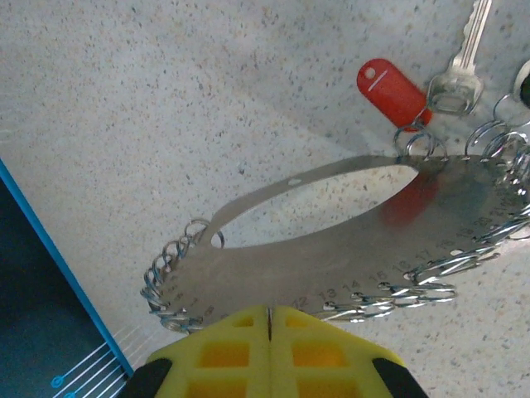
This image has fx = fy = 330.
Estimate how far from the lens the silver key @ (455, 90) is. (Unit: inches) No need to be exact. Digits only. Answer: 7
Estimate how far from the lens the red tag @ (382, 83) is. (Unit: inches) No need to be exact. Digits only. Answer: 7
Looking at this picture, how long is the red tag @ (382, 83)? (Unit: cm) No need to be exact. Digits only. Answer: 5
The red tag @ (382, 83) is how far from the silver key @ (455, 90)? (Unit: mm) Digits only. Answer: 38
